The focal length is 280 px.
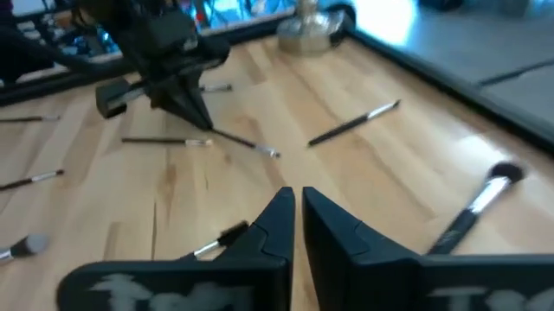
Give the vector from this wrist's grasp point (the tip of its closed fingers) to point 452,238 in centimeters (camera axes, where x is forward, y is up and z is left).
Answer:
(9.4, -4.3, -11.8)

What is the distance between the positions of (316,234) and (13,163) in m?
0.487

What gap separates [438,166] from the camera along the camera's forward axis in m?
0.264

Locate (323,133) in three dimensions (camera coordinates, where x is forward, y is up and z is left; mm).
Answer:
(329, 23, -56)

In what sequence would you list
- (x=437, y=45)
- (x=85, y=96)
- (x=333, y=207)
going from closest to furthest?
1. (x=333, y=207)
2. (x=85, y=96)
3. (x=437, y=45)

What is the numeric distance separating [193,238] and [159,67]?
0.717 ft

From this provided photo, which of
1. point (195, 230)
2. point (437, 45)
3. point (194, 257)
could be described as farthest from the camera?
point (437, 45)

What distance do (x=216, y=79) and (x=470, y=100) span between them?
37.5 centimetres

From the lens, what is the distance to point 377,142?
30.4 cm

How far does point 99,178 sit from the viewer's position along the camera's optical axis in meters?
0.333

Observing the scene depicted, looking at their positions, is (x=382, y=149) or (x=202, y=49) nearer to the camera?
(x=382, y=149)

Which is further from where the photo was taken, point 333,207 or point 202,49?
point 202,49

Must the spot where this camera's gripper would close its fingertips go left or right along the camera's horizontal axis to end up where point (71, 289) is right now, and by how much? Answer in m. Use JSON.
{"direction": "left", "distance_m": 0.035}

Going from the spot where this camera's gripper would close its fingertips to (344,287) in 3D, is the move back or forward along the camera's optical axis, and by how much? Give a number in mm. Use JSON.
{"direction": "back", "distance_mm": 45}

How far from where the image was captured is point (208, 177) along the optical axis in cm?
30.4

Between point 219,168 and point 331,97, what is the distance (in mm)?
183

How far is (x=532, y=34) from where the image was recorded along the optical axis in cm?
216.1

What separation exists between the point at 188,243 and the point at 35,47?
0.535 m

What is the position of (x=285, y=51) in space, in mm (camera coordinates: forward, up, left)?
(536, 194, -18)

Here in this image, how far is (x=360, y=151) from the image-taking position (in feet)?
0.973

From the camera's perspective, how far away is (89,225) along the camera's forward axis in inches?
10.95

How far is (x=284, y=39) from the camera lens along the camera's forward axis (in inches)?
20.66

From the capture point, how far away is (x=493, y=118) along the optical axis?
0.293 metres

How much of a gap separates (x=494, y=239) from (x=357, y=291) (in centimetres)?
20.7

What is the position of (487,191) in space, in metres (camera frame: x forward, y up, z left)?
(0.226, -0.031, -0.172)

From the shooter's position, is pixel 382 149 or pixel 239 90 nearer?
pixel 382 149

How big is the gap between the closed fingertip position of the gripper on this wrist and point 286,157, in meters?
0.199
